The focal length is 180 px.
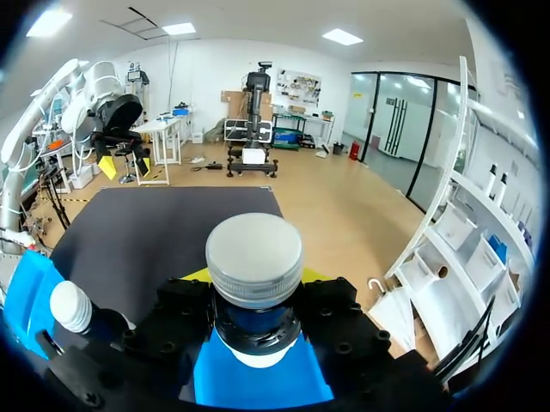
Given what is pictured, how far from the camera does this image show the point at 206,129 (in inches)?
145.07

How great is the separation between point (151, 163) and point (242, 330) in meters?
3.066

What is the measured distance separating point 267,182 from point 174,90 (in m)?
3.022

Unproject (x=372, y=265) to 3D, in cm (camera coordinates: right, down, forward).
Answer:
(93.6, 56.5, 131.8)

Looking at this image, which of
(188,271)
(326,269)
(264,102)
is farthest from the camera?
(264,102)

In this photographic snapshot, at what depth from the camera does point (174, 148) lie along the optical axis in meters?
2.496

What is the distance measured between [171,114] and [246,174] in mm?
1524

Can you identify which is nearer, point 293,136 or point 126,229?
point 126,229

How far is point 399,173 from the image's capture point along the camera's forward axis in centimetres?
274.9

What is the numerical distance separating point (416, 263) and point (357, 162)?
322.6cm

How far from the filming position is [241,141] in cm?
333.1

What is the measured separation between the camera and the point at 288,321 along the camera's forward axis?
8.1 centimetres

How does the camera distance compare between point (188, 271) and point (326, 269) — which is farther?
point (326, 269)

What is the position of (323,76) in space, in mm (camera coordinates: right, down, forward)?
(1402, -2997, 3465)

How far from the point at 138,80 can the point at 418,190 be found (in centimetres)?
578.6

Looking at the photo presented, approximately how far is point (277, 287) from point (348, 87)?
16.758 ft

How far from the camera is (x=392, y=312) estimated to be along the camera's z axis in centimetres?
82.4

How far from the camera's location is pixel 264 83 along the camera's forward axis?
6.375ft

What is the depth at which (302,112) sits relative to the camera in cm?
389.2

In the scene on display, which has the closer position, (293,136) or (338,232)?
(338,232)

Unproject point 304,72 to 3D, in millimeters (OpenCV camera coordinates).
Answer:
(914, -2989, 3378)

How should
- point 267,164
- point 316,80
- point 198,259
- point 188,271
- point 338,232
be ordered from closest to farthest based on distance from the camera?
point 188,271 < point 198,259 < point 338,232 < point 267,164 < point 316,80

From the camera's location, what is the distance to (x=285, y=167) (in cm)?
284.1
